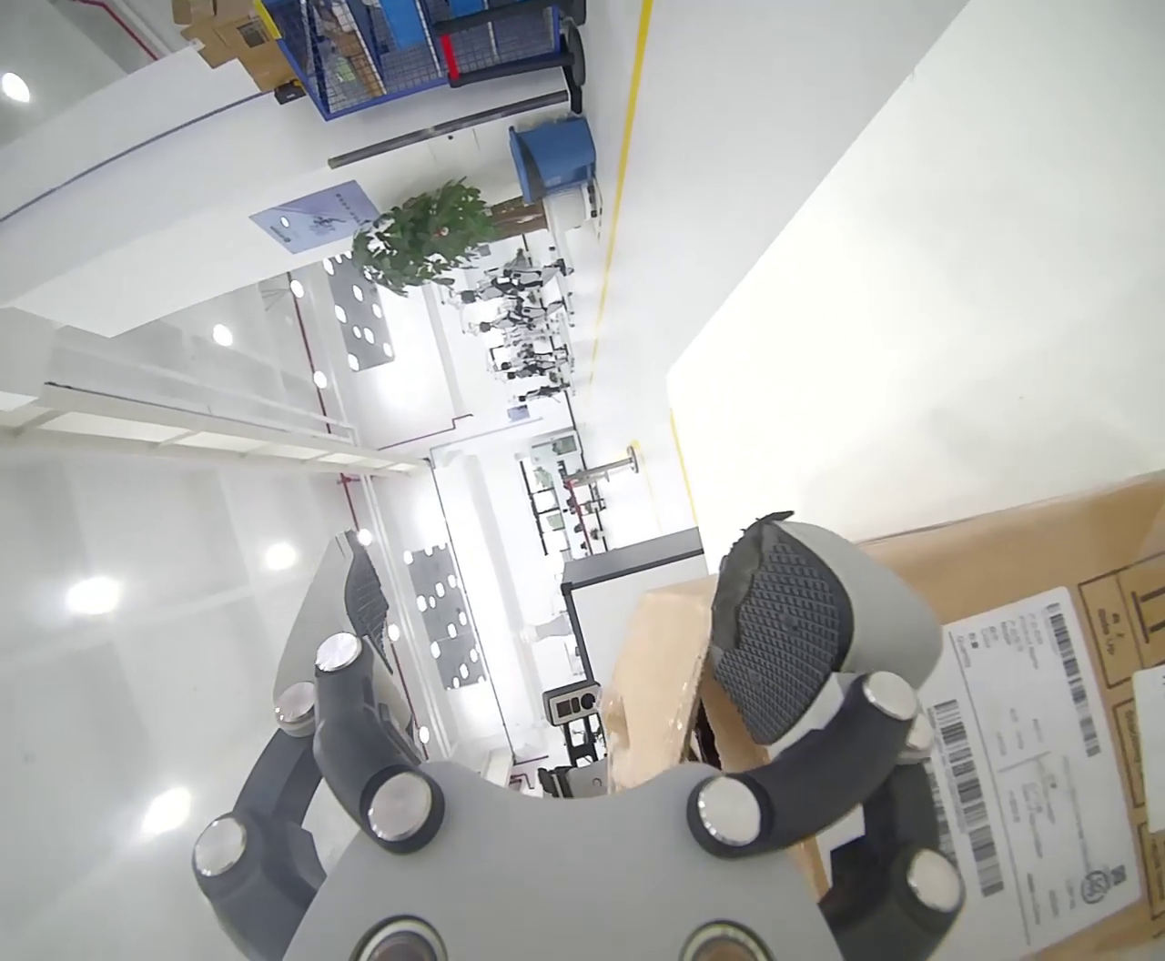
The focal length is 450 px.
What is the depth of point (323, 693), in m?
0.077
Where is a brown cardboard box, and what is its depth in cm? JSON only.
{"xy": [1029, 559], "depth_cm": 12.9}
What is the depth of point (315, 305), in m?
5.459
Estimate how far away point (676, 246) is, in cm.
199.3
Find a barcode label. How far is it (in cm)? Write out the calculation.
Position in the image: (948, 722)
Opposite edges: (944, 701), (994, 893)
Size in pixels = √((994 − 944)² + (893 − 701)²) = 198 px
Physical size ≈ 5.4 cm
Distance = focal length × physical size / size in pixels = 450 × 5.4 / 198 = 12.3 cm
